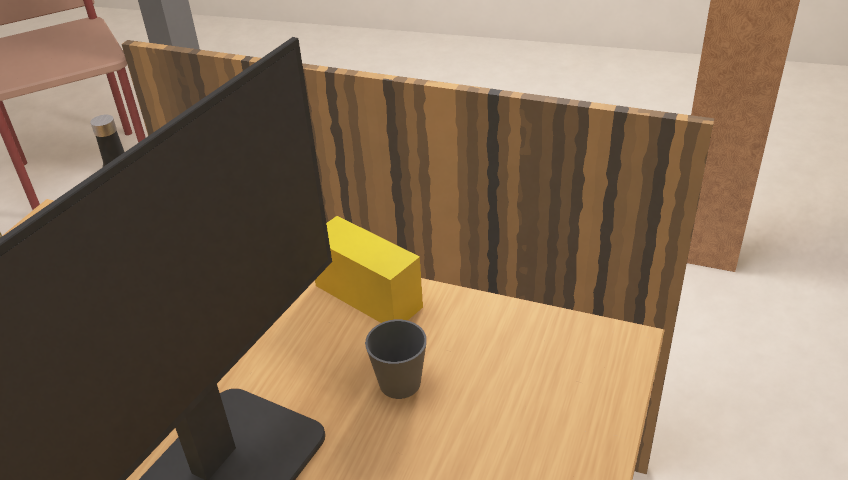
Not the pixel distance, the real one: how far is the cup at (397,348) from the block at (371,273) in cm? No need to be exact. 11cm
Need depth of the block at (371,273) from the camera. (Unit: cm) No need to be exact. 118cm
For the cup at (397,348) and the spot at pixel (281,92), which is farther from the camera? the cup at (397,348)
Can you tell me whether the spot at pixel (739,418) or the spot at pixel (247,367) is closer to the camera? the spot at pixel (247,367)
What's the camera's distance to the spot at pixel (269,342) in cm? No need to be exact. 121cm
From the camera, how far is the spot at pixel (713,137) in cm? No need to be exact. 215cm
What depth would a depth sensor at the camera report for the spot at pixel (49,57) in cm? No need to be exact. 264cm
